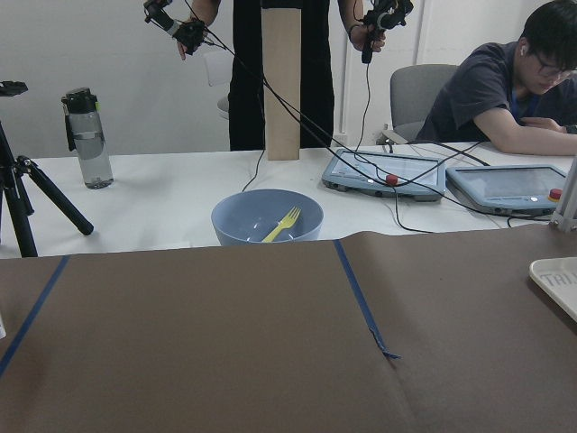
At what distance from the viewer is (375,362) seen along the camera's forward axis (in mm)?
442

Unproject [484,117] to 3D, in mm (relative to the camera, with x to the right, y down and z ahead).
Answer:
(603, -312, 1293)

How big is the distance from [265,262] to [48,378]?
11.38 inches

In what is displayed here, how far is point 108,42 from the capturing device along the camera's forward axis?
83.37 inches

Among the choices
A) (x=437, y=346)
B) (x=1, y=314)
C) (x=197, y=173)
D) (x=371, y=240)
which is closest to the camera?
(x=437, y=346)

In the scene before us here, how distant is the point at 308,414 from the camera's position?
388 millimetres

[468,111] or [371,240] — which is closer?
[371,240]

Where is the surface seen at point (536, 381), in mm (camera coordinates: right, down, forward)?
(250, 164, 422)

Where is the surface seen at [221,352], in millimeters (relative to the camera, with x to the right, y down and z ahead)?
(-73, 144, 452)

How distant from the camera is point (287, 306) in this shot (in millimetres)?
516

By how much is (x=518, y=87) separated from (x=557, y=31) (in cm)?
19.8

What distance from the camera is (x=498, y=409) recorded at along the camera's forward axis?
394 millimetres

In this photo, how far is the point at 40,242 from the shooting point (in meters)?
0.82

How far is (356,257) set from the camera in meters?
0.60

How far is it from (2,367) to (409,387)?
41.6 centimetres

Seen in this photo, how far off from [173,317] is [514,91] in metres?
1.33

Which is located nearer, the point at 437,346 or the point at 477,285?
the point at 437,346

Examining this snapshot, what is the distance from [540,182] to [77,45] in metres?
2.14

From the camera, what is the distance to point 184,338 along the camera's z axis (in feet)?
1.54

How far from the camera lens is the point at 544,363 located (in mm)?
441

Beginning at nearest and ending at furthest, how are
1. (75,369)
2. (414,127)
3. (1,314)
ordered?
(75,369)
(1,314)
(414,127)

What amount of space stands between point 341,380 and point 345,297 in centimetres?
12.8
